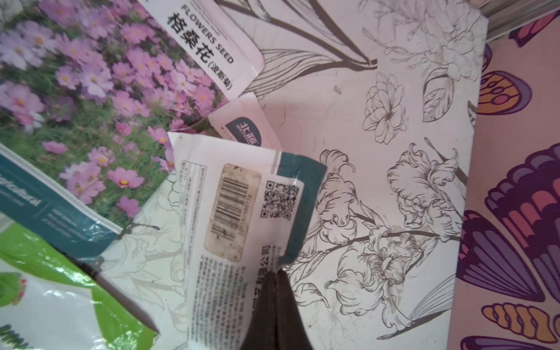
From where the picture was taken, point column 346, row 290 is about 180 mm away.
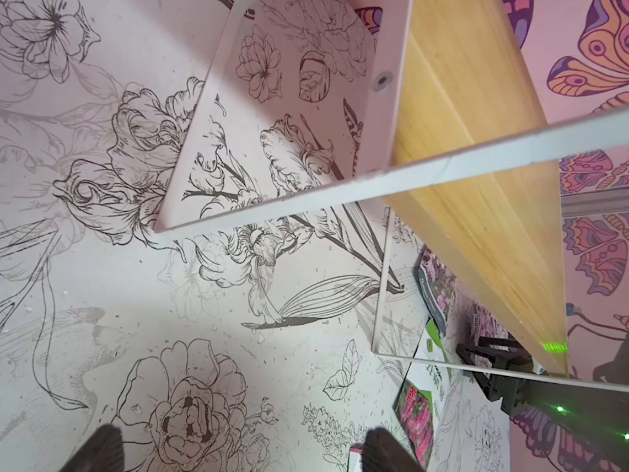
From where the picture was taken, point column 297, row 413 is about 318 mm away.
